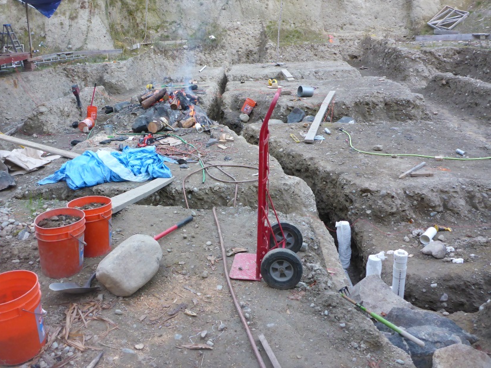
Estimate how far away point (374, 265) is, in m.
4.855
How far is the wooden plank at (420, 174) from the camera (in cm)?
624.6
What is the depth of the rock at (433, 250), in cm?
522.3
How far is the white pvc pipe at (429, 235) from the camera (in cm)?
548.8
